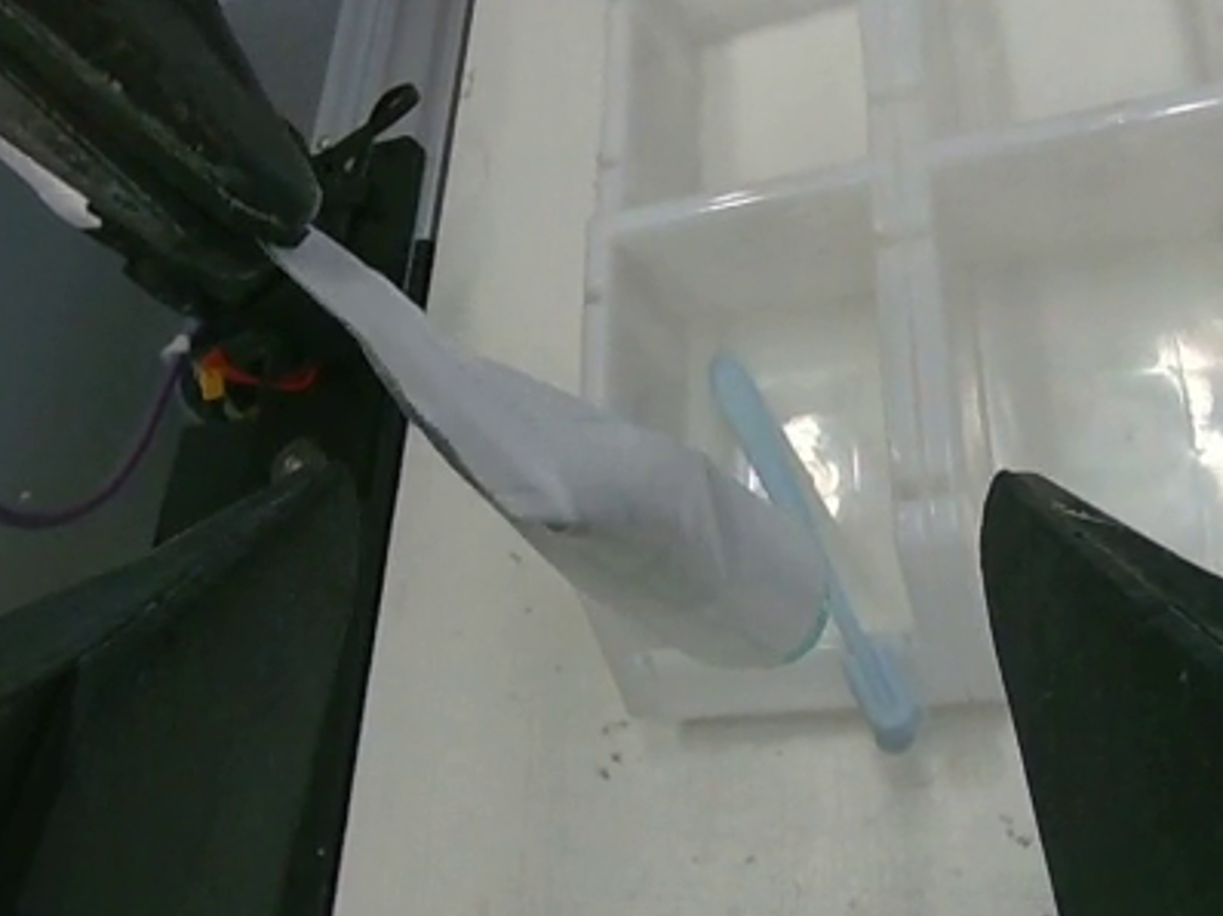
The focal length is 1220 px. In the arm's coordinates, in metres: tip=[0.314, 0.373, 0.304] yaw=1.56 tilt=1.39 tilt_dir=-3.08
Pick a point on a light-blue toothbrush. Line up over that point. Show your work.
Light-blue toothbrush: at (883, 690)
Where the gripper would land: (1003, 822)
Offset right in the image: about -0.025 m
Offset up in the image: about 0.033 m
Image right, in the arm's axes = (cos(yaw), sin(yaw)) = (cos(1.56), sin(1.56)) = (0.011, 1.000)
Image up, in the arm's axes = (-sin(yaw), cos(yaw)) = (-1.000, 0.011)
Move = offset right * image right + offset up * image up = -0.025 * (0.011, 1.000) + 0.033 * (-1.000, 0.011) = (-0.033, -0.025) m
Goal = tip + move = (0.314, 0.373) + (-0.033, -0.025) = (0.281, 0.348) m
Distance to move = sqrt((-0.033)^2 + (-0.025)^2) = 0.041 m
Already lined up (within 0.02 m)? 0.041 >= 0.02, so no
